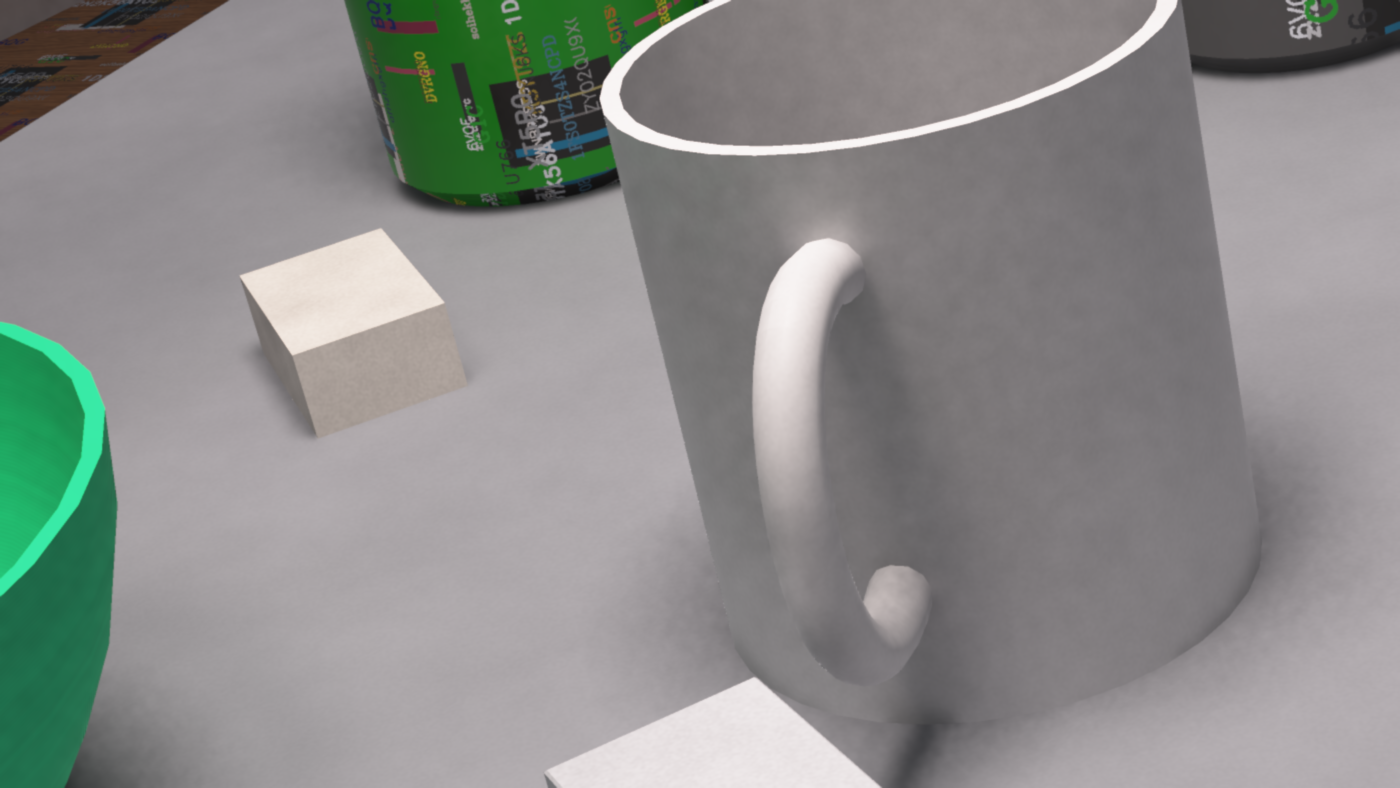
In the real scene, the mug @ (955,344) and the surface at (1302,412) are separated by 117 millimeters, point to point.
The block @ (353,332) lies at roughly 571 millimeters from the camera.
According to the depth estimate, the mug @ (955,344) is 402 millimeters from the camera.
